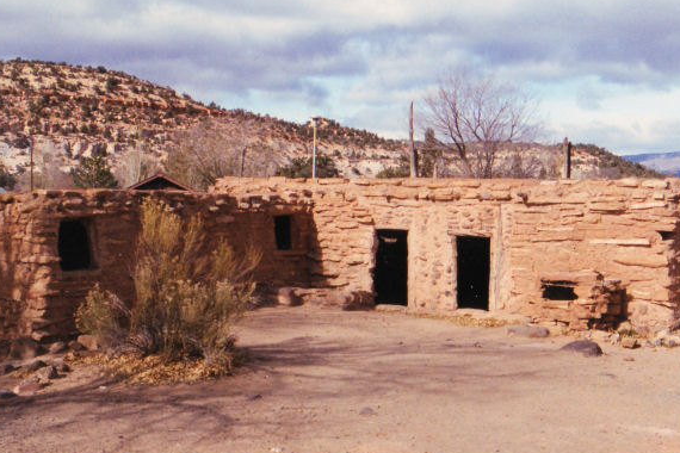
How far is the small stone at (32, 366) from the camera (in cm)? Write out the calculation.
Opposite edges: (22, 371), (44, 360)
True size ≈ 29.4 cm
Size in the image = √((44 − 22)² + (371 − 360)²) = 25 px
Focal length ≈ 680 px
Distance from the camera = focal length × true size / size in the image = 680 × 29.4 / 25 = 799.7 cm
